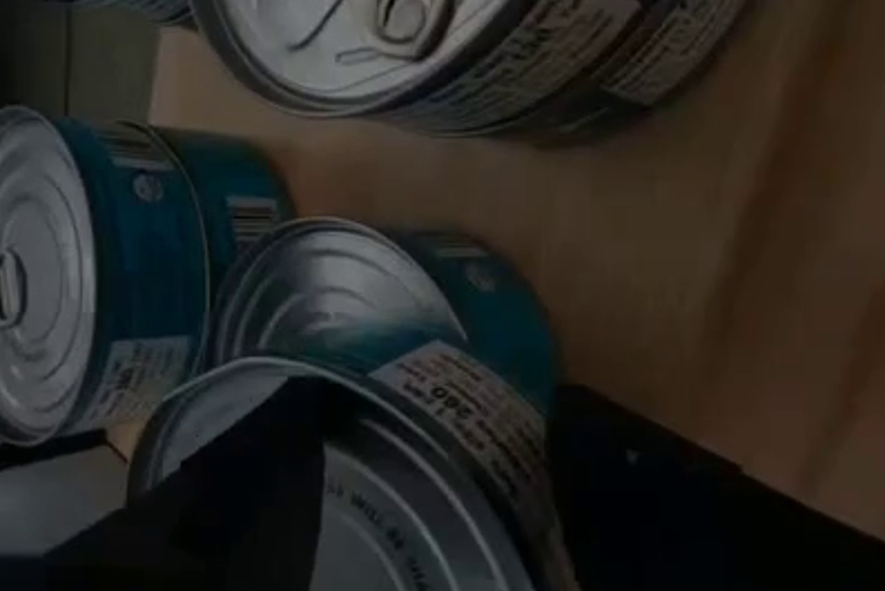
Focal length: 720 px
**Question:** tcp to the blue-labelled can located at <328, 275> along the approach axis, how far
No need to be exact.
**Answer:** around 49 mm

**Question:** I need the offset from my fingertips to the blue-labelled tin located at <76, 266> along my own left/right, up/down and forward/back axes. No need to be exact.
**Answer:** left by 81 mm, up by 4 mm and forward by 62 mm

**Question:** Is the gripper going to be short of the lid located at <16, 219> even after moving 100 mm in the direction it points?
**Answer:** no

